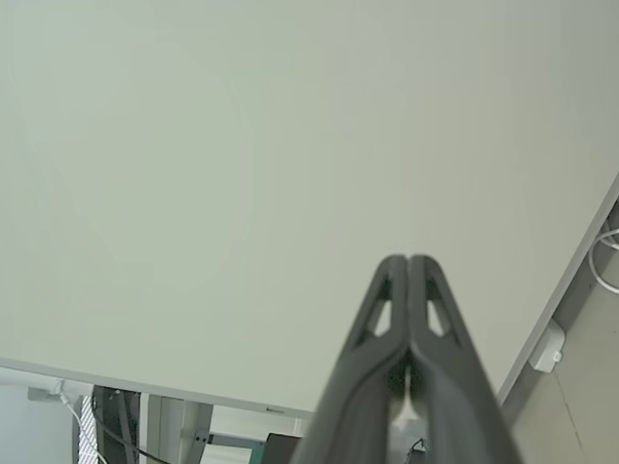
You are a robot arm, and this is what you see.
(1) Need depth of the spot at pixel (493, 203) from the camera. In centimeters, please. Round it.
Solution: roughly 73 cm
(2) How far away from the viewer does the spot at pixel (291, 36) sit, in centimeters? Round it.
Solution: roughly 65 cm
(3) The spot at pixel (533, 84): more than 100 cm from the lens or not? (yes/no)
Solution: no
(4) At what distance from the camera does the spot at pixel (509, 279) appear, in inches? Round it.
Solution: roughly 31 in
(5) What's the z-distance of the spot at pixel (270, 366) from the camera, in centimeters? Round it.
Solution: roughly 93 cm
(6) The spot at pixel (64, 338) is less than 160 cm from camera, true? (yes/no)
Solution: yes
